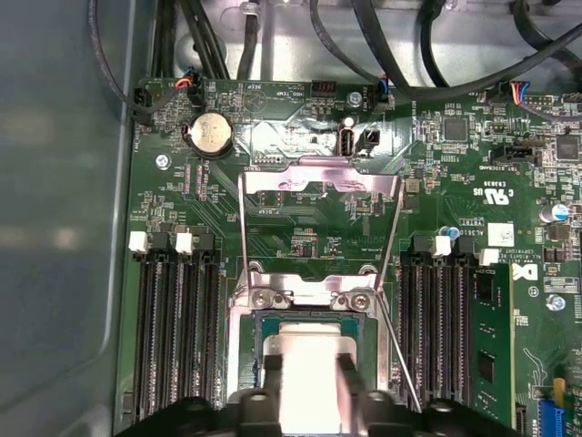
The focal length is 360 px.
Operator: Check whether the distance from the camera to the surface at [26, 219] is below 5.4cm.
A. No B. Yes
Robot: A
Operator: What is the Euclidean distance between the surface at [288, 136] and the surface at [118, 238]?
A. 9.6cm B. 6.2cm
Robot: A
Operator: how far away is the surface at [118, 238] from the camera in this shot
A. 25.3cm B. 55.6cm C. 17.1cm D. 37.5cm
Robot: C
